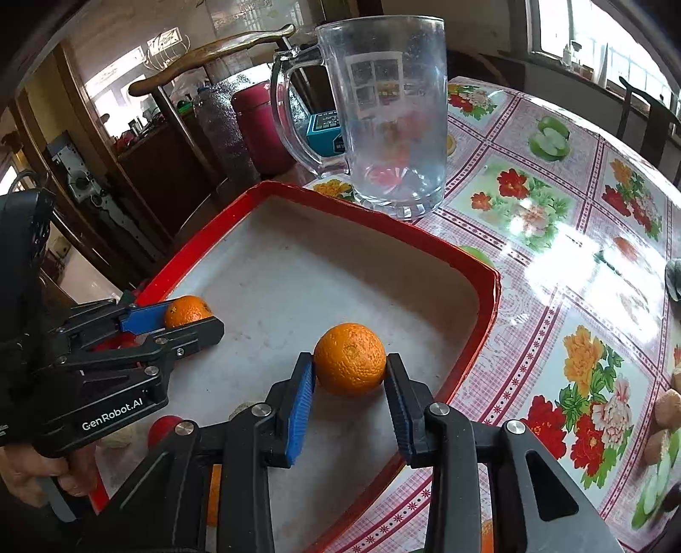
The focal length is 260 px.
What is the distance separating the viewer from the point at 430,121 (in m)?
0.14

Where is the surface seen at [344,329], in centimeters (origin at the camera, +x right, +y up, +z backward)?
(-0.1, -1.7, -11.9)

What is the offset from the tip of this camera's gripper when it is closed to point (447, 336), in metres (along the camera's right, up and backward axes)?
(0.054, 0.012, -0.006)

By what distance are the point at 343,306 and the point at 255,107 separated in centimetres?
28.2

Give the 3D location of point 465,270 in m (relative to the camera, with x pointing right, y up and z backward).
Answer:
(0.066, 0.012, -0.135)

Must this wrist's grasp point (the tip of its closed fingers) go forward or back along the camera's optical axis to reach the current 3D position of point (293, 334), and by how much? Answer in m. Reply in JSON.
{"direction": "forward", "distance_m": 0.025}

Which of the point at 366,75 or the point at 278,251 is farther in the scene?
the point at 278,251

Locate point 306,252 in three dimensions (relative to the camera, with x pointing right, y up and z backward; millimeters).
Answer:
(-30, 29, -188)

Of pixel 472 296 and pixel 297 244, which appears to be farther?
pixel 297 244

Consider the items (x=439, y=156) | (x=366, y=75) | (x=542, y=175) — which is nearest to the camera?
(x=366, y=75)

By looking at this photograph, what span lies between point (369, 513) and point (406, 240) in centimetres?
15.5

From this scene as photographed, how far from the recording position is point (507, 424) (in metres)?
0.07

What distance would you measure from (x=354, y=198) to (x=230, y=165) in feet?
1.50

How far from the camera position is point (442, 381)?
123mm

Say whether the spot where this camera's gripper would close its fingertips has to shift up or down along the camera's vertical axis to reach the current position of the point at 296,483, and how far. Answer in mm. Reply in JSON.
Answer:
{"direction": "down", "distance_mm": 62}

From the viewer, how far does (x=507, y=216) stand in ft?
0.59

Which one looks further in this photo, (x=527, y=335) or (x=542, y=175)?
(x=542, y=175)

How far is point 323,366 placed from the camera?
111mm

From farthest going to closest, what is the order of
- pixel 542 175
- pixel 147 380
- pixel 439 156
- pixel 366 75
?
pixel 542 175 → pixel 439 156 → pixel 366 75 → pixel 147 380

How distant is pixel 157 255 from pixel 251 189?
105.3 cm

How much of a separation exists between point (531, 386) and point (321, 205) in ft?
0.60

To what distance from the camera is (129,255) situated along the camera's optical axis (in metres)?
0.83

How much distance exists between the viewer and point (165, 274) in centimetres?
17.4

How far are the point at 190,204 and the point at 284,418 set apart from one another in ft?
3.67

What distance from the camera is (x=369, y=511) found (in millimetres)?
95

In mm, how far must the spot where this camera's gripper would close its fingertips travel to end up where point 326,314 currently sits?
39

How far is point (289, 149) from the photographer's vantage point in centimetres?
17.2
